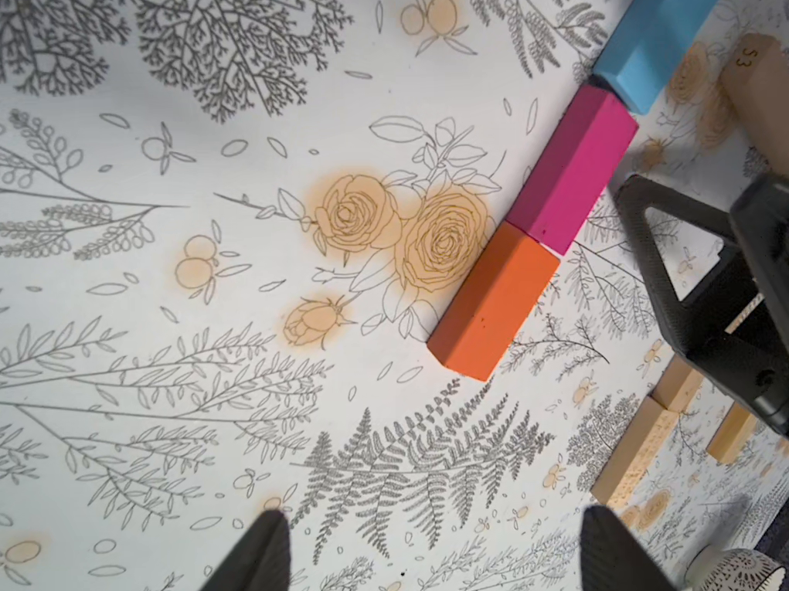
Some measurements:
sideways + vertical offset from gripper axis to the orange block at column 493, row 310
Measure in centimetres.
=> 2.7 cm right, 3.2 cm down
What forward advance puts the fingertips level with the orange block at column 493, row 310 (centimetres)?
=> 11.3 cm
